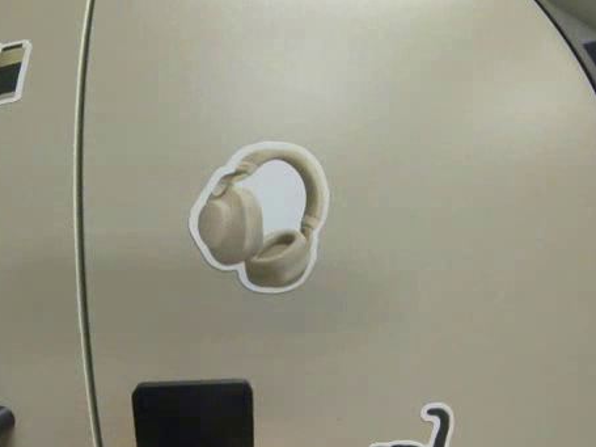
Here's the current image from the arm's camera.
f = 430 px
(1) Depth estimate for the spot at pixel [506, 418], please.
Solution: Around 144 mm.
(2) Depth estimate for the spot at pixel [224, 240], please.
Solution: Around 134 mm.
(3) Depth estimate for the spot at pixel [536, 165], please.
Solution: Around 166 mm.
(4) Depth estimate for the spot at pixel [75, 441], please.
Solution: Around 110 mm.
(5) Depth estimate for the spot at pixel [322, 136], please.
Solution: Around 148 mm.
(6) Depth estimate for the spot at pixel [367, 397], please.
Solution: Around 134 mm.
